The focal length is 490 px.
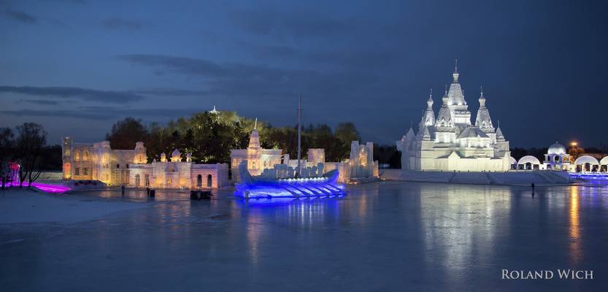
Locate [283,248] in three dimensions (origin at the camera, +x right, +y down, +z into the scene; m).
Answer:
(-0.67, 3.38, 16.20)

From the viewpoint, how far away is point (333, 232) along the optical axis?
19.5m

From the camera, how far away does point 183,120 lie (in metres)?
72.9

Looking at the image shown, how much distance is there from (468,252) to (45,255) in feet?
43.1

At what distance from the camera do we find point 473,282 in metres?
12.1

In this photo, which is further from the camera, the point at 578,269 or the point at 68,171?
the point at 68,171

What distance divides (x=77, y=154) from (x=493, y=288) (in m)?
47.0

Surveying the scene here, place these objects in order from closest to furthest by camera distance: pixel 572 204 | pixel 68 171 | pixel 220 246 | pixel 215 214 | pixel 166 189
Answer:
1. pixel 220 246
2. pixel 215 214
3. pixel 572 204
4. pixel 166 189
5. pixel 68 171

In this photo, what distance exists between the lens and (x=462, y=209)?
27703 millimetres

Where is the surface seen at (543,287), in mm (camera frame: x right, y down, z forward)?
(5724, 3394, 11758)

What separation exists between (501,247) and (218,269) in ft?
30.7

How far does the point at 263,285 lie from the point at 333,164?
39.1 metres

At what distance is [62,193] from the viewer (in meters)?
37.2

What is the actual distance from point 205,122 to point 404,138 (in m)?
29.1

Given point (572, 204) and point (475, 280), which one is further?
point (572, 204)

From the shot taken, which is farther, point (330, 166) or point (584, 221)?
point (330, 166)

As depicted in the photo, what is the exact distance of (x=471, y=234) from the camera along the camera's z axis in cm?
1886

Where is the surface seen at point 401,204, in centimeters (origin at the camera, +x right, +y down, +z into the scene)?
(616, 365, 3095)

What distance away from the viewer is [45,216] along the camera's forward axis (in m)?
23.0

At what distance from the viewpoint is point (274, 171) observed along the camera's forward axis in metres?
35.9

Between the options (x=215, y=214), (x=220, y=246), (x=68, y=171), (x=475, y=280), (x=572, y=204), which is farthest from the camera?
(x=68, y=171)

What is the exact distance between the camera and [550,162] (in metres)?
71.2

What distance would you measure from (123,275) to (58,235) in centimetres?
729
